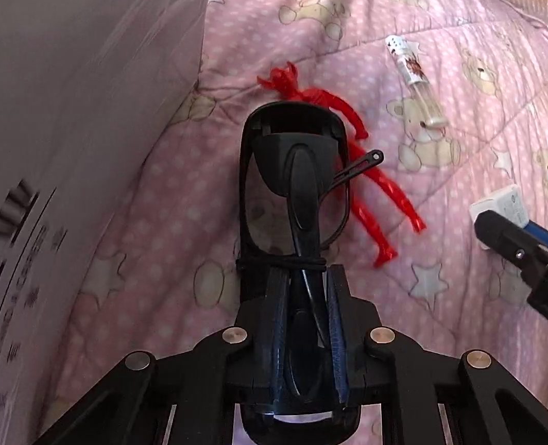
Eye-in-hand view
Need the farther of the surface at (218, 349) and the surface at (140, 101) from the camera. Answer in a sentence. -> The surface at (140, 101), it's more distant.
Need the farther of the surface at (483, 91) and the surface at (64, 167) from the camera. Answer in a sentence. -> The surface at (483, 91), it's more distant.
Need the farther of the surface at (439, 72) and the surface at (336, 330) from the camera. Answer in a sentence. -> The surface at (439, 72), it's more distant.
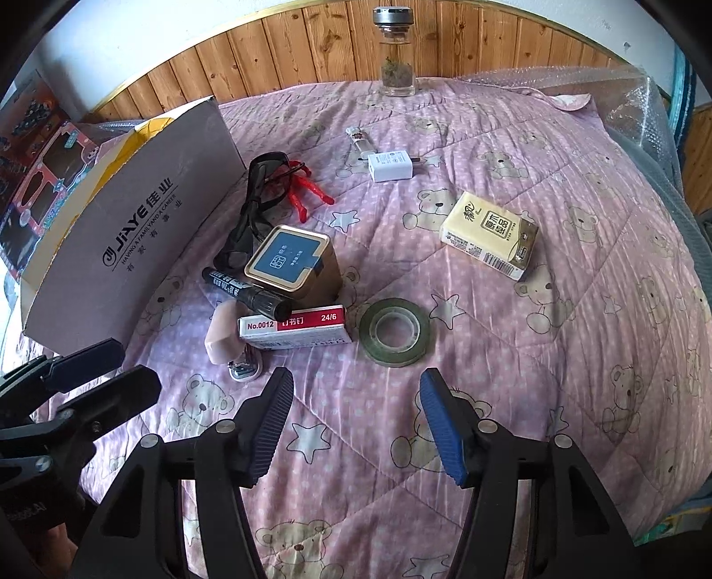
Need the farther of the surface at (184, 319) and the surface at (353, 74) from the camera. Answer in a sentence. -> The surface at (353, 74), it's more distant.
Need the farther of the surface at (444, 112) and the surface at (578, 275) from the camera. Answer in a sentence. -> The surface at (444, 112), it's more distant.
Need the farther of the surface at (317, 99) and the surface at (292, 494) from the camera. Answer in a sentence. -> The surface at (317, 99), it's more distant.
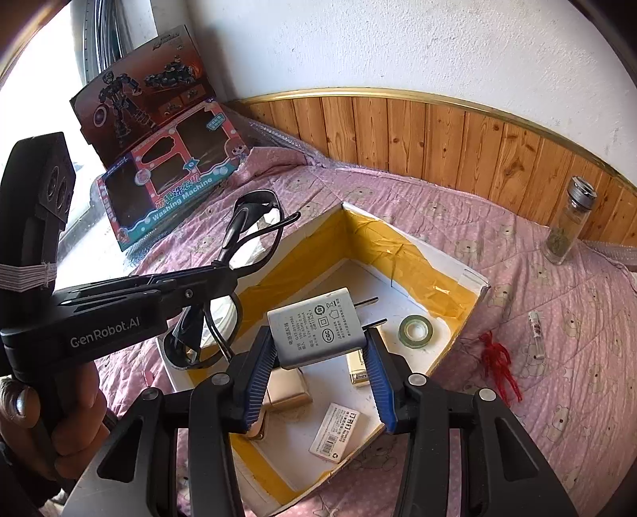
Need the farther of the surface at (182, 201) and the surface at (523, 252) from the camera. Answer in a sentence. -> The surface at (182, 201), it's more distant.
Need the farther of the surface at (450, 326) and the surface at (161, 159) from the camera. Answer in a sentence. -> The surface at (161, 159), it's more distant.
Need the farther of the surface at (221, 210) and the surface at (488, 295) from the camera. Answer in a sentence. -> The surface at (221, 210), it's more distant.
